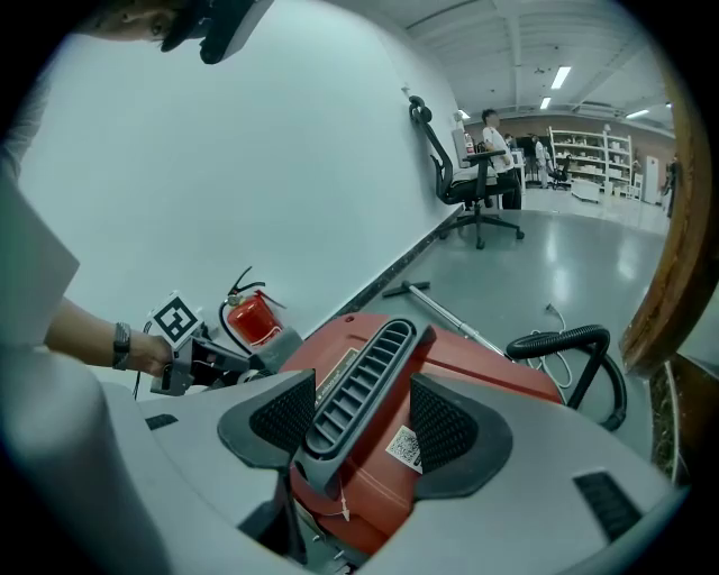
### From this vantage point, how far off is the surface at (356,154)?
28.4 inches

### camera to the handle seen at (366,376) distance pls
3.8 inches

### Say which is nearer to the lens: the surface at (311,428) or the surface at (212,283).
The surface at (311,428)

### The surface at (449,212) closer than 30 inches to the lens?
No

### What distance is there between the handle seen at (366,376) and the surface at (212,283)?
23.6 inches

### I'd like the distance from the camera to the surface at (511,331).
20.6 inches

### If you measured straight from the surface at (449,212) to the surface at (511,331) with a ruler, what would you get?
60.1 inches

### Which one's further back, the surface at (363,290) or the surface at (315,286)?
The surface at (363,290)

